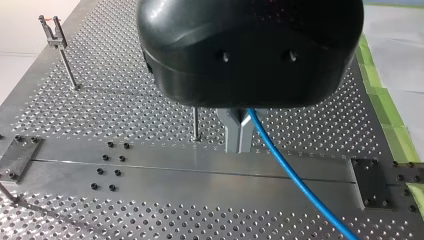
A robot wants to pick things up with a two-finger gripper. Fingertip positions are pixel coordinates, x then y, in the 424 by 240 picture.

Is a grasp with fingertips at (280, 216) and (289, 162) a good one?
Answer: Yes

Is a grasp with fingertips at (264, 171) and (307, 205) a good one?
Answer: No

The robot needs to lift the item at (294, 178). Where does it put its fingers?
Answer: [[259, 164], [329, 234]]

